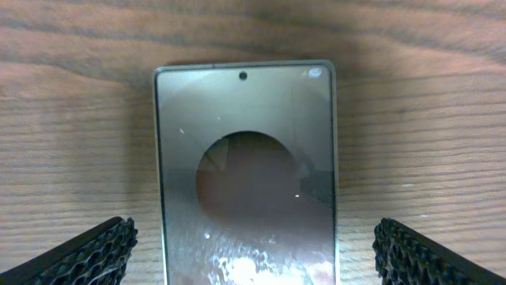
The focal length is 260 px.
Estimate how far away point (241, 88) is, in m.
0.11
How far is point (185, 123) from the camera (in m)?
0.11
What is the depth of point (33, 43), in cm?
11.6
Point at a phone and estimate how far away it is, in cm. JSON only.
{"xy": [247, 119], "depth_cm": 10.8}
